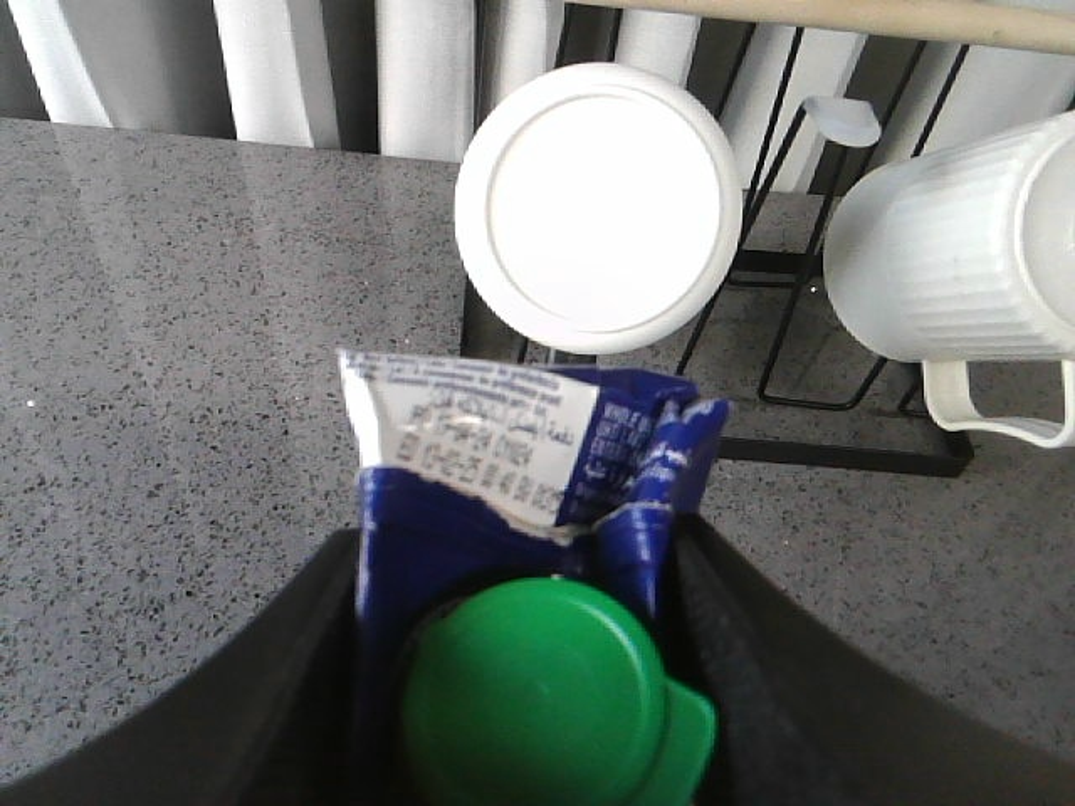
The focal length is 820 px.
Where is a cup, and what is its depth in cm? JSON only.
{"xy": [949, 247], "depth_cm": 26.3}
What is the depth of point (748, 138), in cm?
48.1
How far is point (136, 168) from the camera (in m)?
0.462
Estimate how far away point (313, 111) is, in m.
0.475
